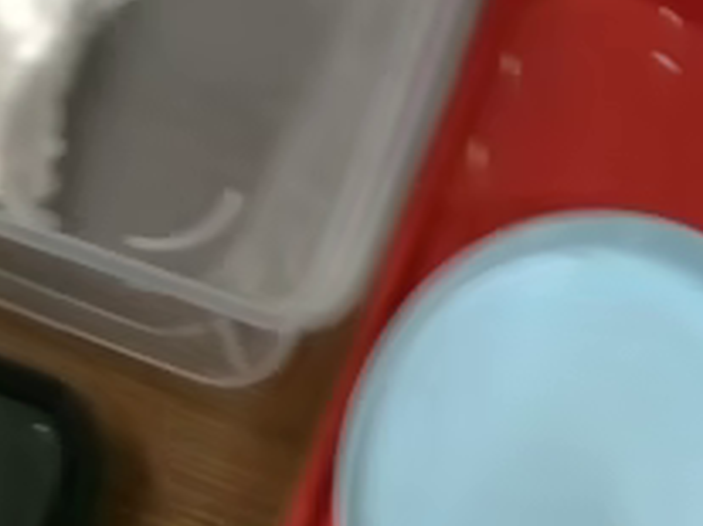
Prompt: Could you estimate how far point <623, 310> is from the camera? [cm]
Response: The z-distance from the camera to point <623, 310> is 37.8 centimeters.

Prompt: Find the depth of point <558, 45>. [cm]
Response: In camera coordinates, point <558, 45> has a depth of 38.6 centimeters.

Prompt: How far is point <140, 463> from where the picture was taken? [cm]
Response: In this image, the depth of point <140, 463> is roughly 33.5 centimeters.

